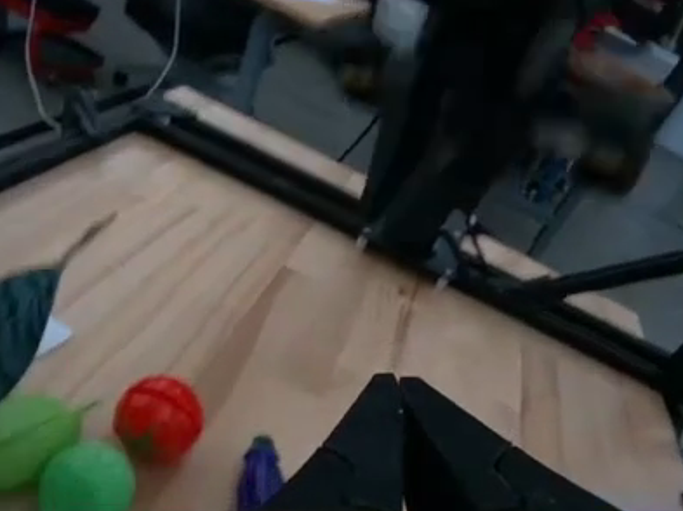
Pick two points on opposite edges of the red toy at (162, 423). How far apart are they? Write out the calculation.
Actual size ~ 5.3 cm
Endpoints: (128, 389), (188, 449)
Size in the image = sqrt((188 - 128)**2 + (449 - 389)**2) = 85 px
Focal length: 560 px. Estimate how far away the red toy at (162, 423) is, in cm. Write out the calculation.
Depth = focal length * actual size / size in the image = 560 * 5.3 / 85 = 34.9 cm
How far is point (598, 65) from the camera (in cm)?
218.2
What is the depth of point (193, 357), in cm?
44.8
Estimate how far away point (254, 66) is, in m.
2.157
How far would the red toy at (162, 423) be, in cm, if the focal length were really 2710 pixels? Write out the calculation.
Depth = focal length * actual size / size in the image = 2710 * 5.3 / 85 = 169.0 cm
